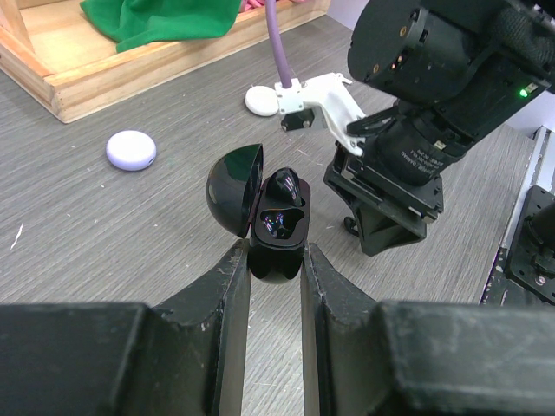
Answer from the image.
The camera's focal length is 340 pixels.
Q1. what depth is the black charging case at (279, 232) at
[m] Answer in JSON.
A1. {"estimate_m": 0.119}

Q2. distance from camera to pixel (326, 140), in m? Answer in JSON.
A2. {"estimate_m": 0.462}

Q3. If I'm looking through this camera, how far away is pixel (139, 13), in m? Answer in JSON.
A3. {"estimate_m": 0.482}

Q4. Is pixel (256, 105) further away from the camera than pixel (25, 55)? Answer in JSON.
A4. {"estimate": true}

